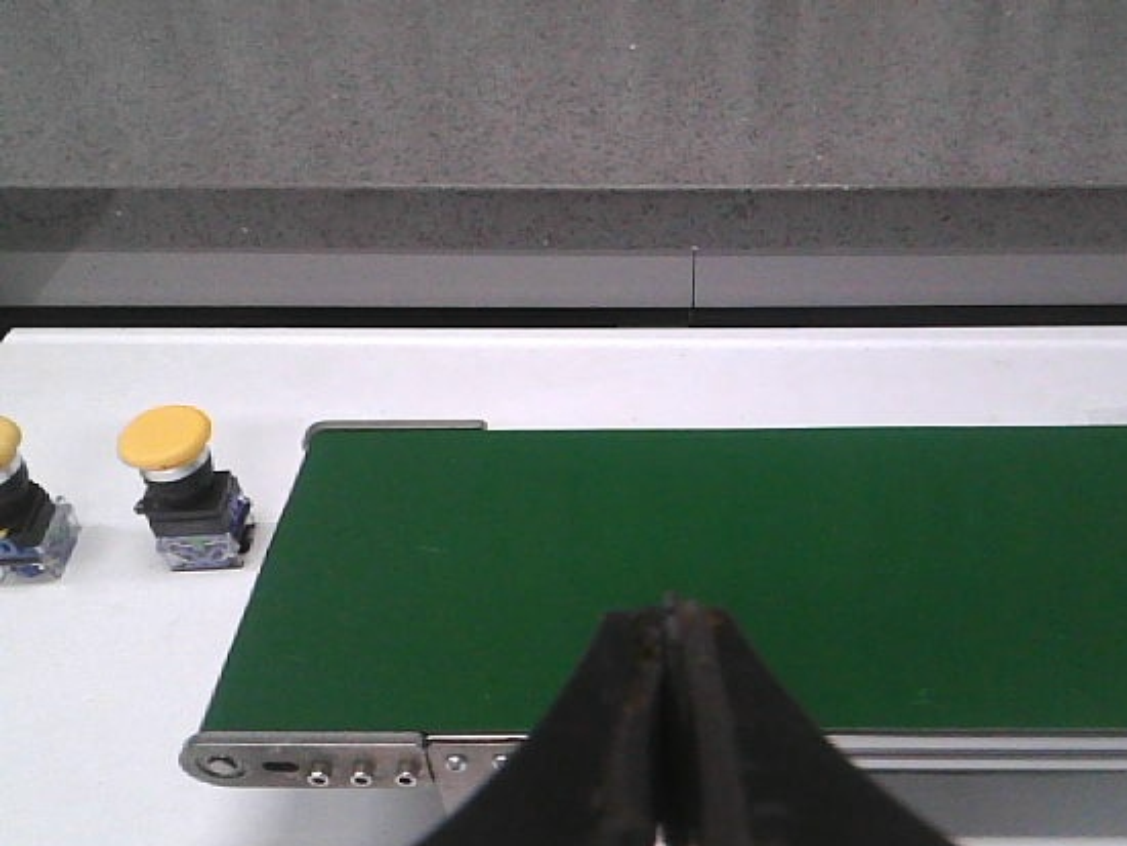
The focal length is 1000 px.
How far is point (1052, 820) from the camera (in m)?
0.381
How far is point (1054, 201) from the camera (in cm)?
54.2
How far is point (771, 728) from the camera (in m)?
0.087
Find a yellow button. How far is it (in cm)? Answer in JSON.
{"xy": [167, 439], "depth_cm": 42.9}
